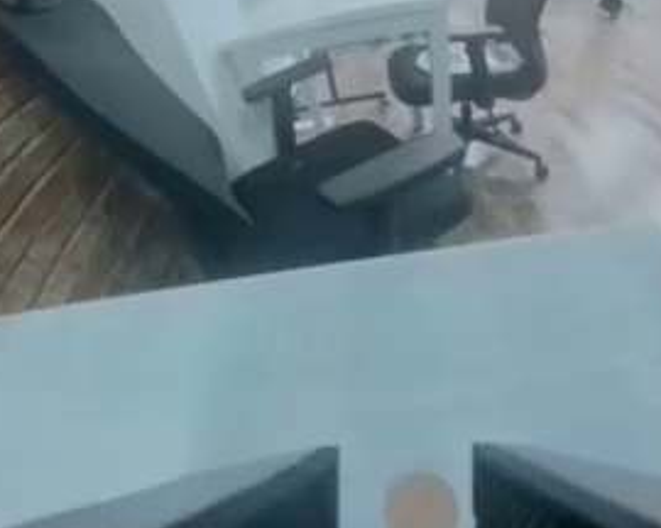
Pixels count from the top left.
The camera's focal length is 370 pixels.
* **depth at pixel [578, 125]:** 1.525 m
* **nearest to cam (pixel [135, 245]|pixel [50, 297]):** Pixel [50, 297]
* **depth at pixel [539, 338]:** 0.188 m
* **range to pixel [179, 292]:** 0.293 m
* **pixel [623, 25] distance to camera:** 2.483 m
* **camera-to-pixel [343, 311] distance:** 0.238 m
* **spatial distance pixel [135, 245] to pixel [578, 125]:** 1.920 m
